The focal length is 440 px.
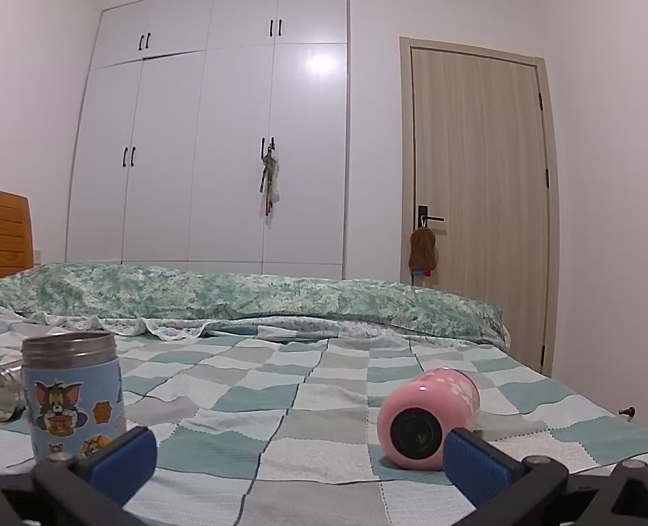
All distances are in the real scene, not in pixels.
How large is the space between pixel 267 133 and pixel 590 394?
87.41 inches

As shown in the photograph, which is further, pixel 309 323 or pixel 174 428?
pixel 309 323

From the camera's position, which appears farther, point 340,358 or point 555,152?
point 555,152

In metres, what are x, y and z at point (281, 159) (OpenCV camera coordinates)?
(-0.230, -0.582, 2.422)

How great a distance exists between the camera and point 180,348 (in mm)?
904

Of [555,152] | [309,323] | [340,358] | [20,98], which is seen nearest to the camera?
[340,358]

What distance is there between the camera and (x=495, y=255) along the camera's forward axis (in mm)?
2326

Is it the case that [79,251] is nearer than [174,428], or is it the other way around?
[174,428]

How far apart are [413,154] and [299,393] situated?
6.655 feet

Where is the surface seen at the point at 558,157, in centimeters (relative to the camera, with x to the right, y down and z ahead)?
(139.6, -67.4, 233.6)

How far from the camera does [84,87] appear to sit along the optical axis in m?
2.540

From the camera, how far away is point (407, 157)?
238.4 centimetres

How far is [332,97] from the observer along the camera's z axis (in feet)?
7.968

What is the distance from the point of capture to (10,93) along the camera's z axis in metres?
1.826

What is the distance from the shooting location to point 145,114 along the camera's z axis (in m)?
2.494

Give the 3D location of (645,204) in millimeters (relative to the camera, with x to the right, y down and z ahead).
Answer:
(1367, -305, 1510)

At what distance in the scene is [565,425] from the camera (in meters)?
0.402

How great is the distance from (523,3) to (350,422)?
3.066 m

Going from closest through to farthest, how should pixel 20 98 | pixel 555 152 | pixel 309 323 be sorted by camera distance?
pixel 309 323, pixel 20 98, pixel 555 152

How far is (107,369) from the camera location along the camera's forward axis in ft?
0.939

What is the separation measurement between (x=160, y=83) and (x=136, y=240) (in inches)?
39.91

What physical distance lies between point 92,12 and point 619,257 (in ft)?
11.604

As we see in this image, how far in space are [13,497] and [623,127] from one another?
2.265 meters
